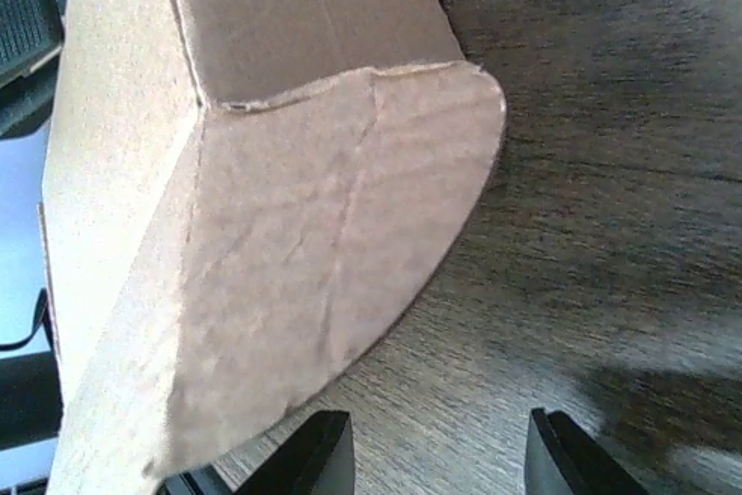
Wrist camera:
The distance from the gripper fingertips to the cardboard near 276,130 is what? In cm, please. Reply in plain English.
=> From the fingertips, the distance to the cardboard near 276,130 comes to 5.6 cm.
